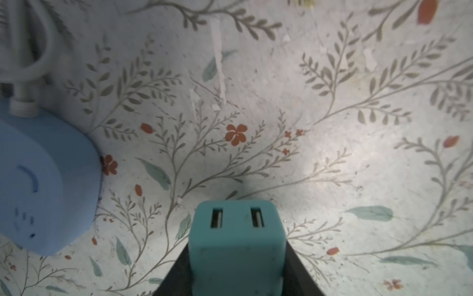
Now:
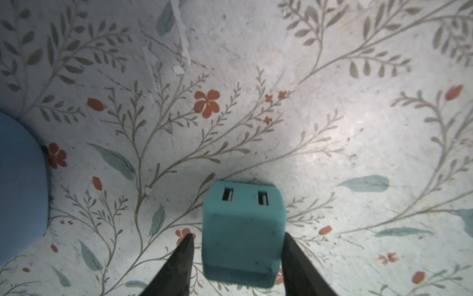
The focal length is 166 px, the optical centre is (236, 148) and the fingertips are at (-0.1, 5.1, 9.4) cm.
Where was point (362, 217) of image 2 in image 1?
[368, 243]
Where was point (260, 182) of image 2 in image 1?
[276, 202]
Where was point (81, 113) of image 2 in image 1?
[134, 134]
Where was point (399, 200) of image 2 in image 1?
[402, 231]
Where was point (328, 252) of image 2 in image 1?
[335, 272]
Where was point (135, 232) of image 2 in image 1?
[164, 234]
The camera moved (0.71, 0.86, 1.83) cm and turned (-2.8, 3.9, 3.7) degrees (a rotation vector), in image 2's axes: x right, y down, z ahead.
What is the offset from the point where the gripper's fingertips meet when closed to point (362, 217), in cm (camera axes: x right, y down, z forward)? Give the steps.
Same point in image 1: (368, 243)
Lens distortion: small
Without the rotation = (368, 243) rotated by (2.8, -3.9, -3.7) degrees = (353, 221)
Shift in x = 353 - 362 = -9 px, too small to triangulate
Depth by eye ≈ 9.8 cm
Right of the camera ≈ 7.4 cm
Down from the camera ≈ 3.9 cm
From the fingertips = (right, down, depth) - fingertips = (7.4, 3.9, 9.8) - (-0.1, 5.1, 9.4) = (7.5, -1.2, 0.4) cm
Is that point where the fingertips would close? no
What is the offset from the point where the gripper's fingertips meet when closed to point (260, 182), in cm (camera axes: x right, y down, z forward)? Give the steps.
Same point in image 1: (276, 202)
Lens distortion: small
Without the rotation = (276, 202) rotated by (2.8, -3.9, -3.7) degrees = (267, 190)
Shift in y = 190 - 182 = 8 px, too small to triangulate
Depth by eye ≈ 9.7 cm
Right of the camera = (x - centre x) * depth / focal length = (260 - 236) * 9.7 / 166 = 1.4 cm
Down from the camera = (y - centre y) * depth / focal length = (182 - 148) * 9.7 / 166 = 2.0 cm
From the fingertips = (right, down, depth) - fingertips = (1.4, 2.0, 9.7) - (-0.1, 5.1, 9.4) = (1.5, -3.1, 0.3) cm
Is that point where the fingertips would close? no
